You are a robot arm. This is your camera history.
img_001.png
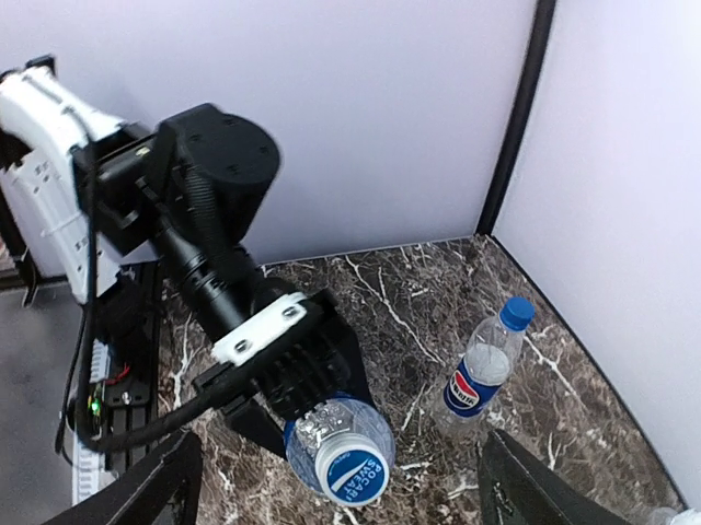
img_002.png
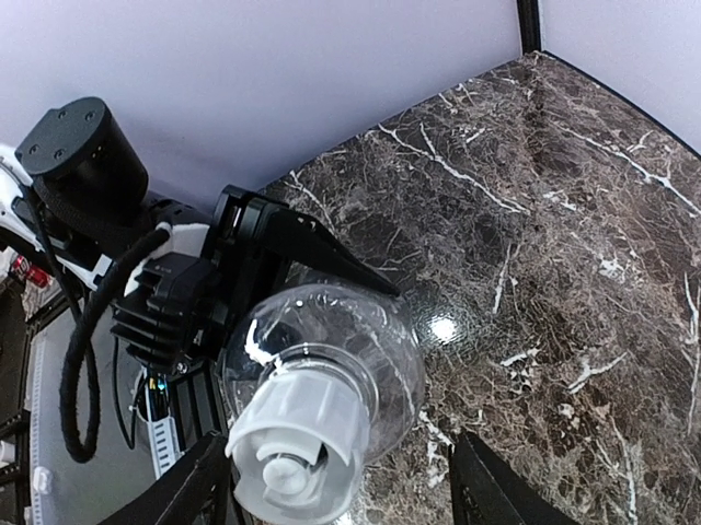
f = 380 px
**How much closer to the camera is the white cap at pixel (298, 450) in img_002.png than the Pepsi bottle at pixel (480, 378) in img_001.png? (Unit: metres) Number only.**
0.291

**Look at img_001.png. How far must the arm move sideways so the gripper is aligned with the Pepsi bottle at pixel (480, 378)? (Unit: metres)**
right: 0.145

